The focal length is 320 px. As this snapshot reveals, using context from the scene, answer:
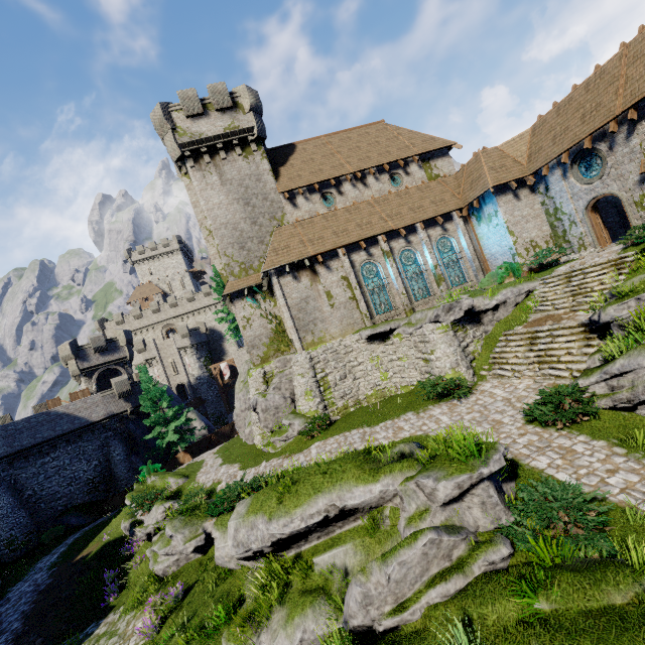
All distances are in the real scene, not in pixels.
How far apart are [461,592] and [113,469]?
3588cm

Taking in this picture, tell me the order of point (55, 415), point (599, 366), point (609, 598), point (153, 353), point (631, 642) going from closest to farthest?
point (631, 642) < point (609, 598) < point (599, 366) < point (55, 415) < point (153, 353)

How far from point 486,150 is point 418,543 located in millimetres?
24952

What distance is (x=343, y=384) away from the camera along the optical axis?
20.2m

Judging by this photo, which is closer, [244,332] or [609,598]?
[609,598]

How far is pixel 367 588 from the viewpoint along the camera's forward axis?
6496mm

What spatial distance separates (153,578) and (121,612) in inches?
55.0

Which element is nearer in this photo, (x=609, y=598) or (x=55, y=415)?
(x=609, y=598)

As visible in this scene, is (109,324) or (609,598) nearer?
(609,598)

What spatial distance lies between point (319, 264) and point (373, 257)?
3.79 m

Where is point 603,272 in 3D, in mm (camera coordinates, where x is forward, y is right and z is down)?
(15062, 13109, -2330)

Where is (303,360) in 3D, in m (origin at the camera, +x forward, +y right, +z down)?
(20.11, -1.16, 2.36)

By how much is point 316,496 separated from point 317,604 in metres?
2.45

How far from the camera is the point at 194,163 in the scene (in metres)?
23.7

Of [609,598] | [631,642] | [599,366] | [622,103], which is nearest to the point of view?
[631,642]

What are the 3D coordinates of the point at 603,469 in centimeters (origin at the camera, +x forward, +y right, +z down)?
(810, 705, 368)

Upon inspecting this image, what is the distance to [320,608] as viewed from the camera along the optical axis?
823 centimetres

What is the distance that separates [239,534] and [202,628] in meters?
2.88

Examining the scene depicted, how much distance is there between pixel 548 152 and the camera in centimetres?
1942

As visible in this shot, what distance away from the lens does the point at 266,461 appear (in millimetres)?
18141

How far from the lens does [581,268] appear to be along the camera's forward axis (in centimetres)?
1642

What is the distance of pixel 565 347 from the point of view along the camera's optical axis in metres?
13.3

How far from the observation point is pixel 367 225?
73.8 ft
